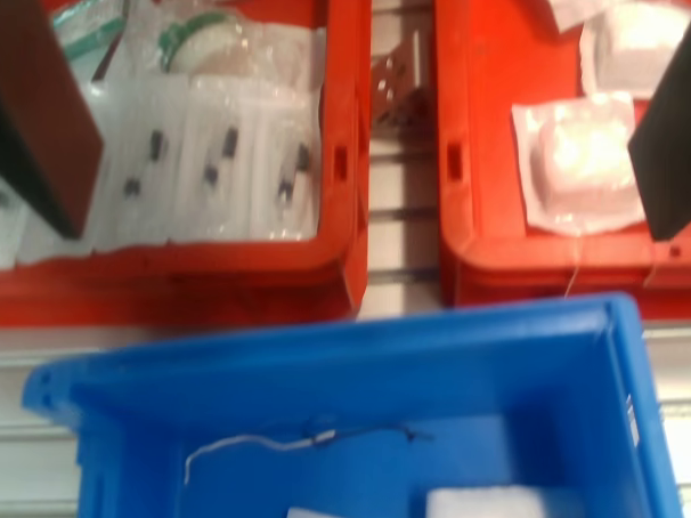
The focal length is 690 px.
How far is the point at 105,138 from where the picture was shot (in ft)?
1.247

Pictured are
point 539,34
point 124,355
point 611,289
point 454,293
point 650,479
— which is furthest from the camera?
point 539,34

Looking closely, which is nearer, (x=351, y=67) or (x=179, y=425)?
(x=179, y=425)

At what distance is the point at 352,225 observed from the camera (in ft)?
1.077

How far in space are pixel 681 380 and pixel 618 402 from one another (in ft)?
0.431

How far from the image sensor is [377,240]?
1.349 ft

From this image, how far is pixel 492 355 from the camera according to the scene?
0.881ft

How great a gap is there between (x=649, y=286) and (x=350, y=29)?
0.202 meters

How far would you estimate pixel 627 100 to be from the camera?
1.368ft

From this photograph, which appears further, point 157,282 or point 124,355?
point 157,282

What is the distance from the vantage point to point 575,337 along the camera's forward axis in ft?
0.834

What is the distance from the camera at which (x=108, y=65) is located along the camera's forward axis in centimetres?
46.6

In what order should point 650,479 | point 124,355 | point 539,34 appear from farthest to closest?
point 539,34 > point 124,355 > point 650,479

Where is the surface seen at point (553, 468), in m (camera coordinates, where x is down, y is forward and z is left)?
(0.102, 0.342, -0.101)

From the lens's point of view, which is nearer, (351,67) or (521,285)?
(521,285)

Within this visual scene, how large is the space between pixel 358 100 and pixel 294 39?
12.2 centimetres

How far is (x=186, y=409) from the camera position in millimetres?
314

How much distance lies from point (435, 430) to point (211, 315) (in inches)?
5.34

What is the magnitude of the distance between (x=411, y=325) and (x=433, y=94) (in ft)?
0.550

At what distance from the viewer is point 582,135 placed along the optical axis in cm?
38.8

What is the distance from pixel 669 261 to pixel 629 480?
0.335 ft

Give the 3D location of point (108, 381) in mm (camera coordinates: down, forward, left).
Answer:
(47, 268, 90)

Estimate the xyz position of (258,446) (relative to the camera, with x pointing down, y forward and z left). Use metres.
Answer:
(0.098, 0.366, 0.046)
